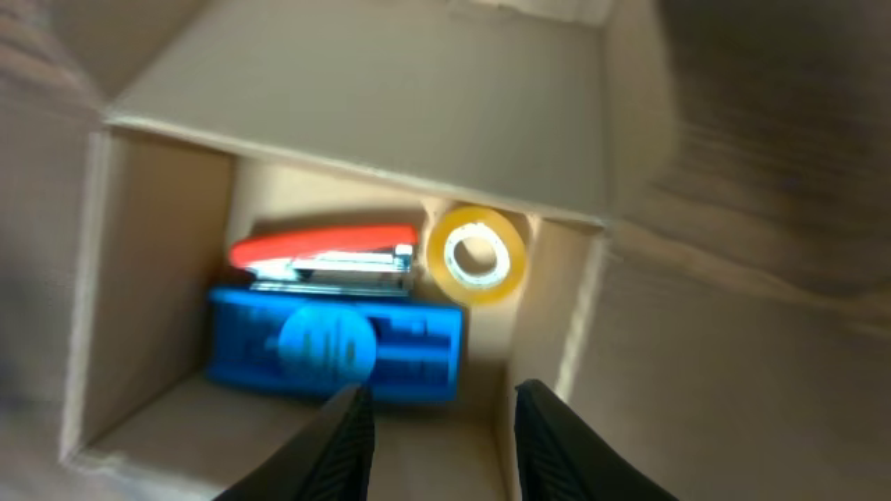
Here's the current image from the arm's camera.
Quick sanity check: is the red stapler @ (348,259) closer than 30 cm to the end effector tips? yes
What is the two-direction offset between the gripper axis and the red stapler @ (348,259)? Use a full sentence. The sideways and vertical offset from the gripper's axis to the red stapler @ (348,259) is 5.3 cm to the left and 4.0 cm down.
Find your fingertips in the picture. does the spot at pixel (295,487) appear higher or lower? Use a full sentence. In the picture, the spot at pixel (295,487) appears lower than the fingertips.
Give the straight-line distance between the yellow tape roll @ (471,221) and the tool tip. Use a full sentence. Right now, the yellow tape roll @ (471,221) is 16.7 cm from the gripper tips.
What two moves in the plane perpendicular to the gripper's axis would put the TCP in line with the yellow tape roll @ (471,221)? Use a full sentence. Aligning the claw with the yellow tape roll @ (471,221) in the tool frame takes 1.6 cm to the right and 2.0 cm down.
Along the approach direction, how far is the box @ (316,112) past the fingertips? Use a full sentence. The approach-axis offset between the TCP and the box @ (316,112) is 11.6 cm.
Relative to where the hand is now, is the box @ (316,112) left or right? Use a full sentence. To line up with the box @ (316,112), the gripper must shift left.
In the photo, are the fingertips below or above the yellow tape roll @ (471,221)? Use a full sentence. In the photo, the fingertips are below the yellow tape roll @ (471,221).
